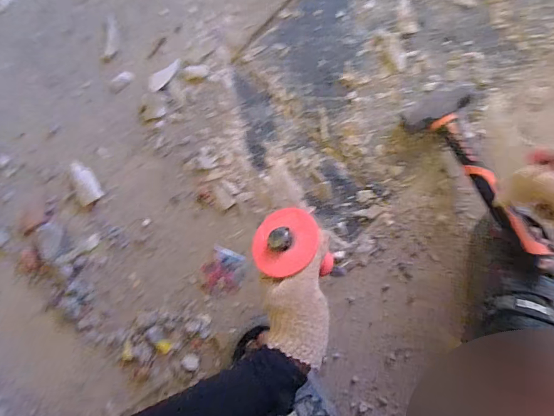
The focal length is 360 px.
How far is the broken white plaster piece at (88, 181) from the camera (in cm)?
54.4
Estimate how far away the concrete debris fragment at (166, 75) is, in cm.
53.7
